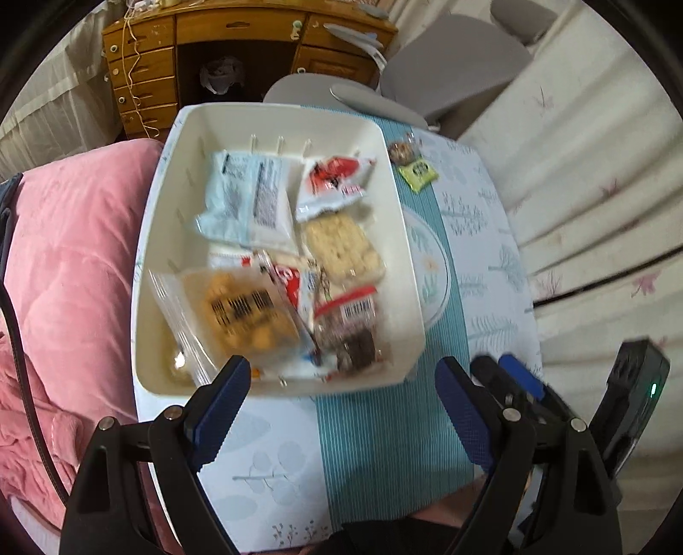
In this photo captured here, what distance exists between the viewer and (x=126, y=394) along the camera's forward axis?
324 mm

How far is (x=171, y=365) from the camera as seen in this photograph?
0.191 m

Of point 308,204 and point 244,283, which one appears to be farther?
point 308,204

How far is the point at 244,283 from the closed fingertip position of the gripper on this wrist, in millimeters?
115

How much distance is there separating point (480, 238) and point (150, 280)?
48.7cm

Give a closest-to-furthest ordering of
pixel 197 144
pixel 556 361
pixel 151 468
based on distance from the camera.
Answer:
pixel 151 468
pixel 197 144
pixel 556 361

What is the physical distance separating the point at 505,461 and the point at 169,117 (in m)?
1.433

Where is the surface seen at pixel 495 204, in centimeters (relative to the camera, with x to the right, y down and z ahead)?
(33.9, -18.7, 48.1)

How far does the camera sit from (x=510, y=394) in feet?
0.406

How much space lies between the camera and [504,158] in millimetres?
477

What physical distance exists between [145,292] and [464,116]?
30.44 inches

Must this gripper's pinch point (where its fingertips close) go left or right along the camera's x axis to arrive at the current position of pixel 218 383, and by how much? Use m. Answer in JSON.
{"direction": "left", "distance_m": 0.045}

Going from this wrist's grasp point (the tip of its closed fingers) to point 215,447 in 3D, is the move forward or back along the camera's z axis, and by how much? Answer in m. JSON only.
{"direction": "back", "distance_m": 0.059}

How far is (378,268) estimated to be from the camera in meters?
0.284

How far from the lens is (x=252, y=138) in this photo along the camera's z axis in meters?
0.297

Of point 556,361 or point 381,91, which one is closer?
point 556,361

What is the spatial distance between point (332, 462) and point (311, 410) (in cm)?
7.0

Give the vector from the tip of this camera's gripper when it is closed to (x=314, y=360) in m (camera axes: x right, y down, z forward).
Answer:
(-0.026, 0.039, 0.134)

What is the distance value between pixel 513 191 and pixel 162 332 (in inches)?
27.21

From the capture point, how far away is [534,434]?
56mm

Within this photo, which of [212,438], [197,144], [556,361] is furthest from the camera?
[556,361]

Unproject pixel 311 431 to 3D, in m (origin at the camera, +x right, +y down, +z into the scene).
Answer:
(-0.031, 0.155, 0.256)

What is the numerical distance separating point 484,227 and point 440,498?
0.474m

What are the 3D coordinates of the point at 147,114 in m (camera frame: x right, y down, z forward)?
(-0.891, -0.811, 0.759)

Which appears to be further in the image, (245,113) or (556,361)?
(556,361)

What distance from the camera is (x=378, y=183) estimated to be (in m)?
0.298

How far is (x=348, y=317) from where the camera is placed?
260 mm
